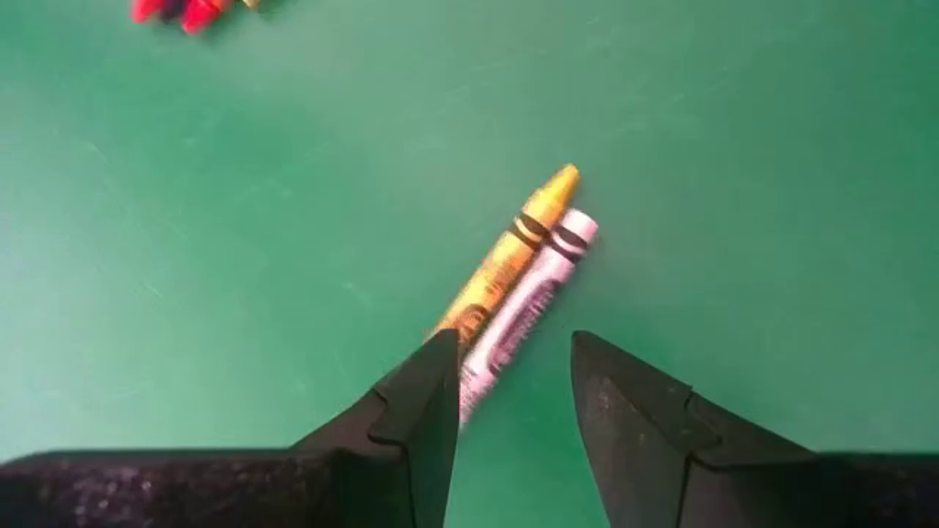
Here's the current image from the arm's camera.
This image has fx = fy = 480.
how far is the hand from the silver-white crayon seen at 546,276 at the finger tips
2.2 centimetres
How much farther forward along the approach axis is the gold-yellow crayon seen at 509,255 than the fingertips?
1.9 centimetres
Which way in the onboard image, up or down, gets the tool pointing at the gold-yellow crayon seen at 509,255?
Up
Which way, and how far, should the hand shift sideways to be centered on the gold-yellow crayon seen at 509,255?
0.1 centimetres left
